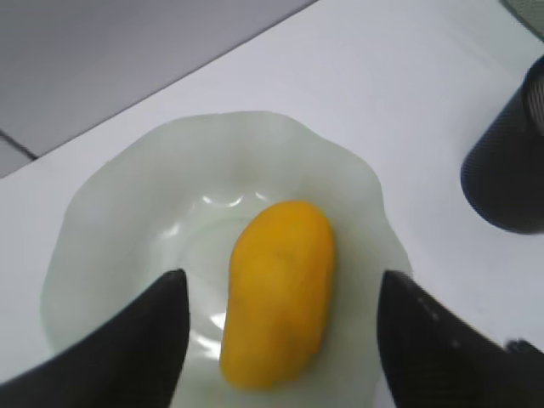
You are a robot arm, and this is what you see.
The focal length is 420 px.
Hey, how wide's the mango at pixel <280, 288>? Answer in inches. 2.4
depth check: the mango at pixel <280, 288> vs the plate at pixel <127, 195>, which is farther plate
